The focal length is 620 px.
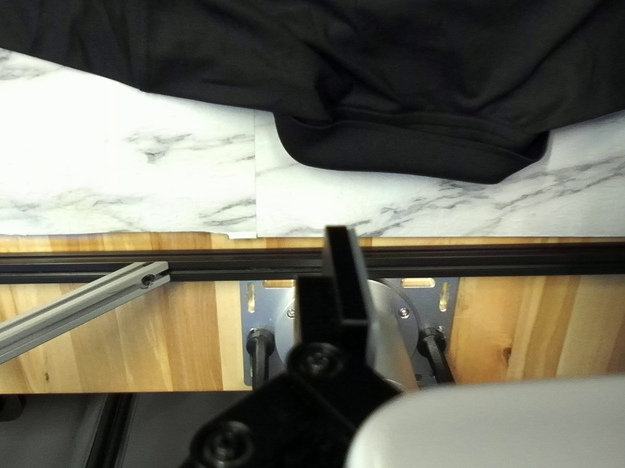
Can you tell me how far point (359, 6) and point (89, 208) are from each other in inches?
10.11

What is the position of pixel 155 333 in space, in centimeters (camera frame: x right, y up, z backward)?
(-14.4, -9.1, -55.4)

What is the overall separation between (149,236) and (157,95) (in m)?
0.121

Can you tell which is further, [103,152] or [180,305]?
[180,305]

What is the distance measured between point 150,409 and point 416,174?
685mm

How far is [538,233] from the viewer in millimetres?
517

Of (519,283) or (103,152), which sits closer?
(103,152)

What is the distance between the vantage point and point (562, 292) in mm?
550

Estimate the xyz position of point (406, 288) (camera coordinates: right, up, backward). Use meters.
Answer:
(0.079, -0.046, -0.532)

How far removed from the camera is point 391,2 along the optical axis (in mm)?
406

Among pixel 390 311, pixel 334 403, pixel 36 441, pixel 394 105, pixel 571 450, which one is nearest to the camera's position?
pixel 571 450

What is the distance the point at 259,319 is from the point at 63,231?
183mm

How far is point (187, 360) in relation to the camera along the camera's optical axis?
0.571 m

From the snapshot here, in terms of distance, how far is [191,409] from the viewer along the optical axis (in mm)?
950

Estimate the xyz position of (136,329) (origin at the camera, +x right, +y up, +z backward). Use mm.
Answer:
(-160, -87, -550)

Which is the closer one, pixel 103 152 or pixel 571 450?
pixel 571 450

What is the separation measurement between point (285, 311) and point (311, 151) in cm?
16.2

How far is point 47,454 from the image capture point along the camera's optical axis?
2.943 ft

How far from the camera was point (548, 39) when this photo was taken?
42.6 cm

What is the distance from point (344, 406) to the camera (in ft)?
0.316

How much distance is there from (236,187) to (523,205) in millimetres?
228

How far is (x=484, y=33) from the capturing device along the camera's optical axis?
0.425 m

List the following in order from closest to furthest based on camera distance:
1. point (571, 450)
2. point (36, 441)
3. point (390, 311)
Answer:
point (571, 450), point (390, 311), point (36, 441)
